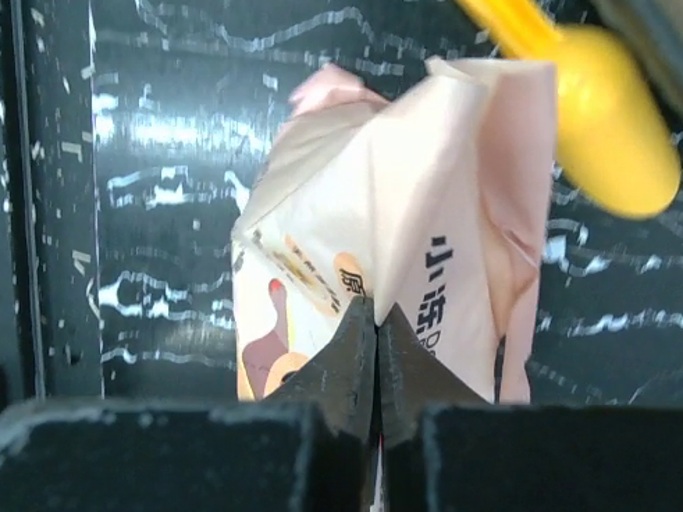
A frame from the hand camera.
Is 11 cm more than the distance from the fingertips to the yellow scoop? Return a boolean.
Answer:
False
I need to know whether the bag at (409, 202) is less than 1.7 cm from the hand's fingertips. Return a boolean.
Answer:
False
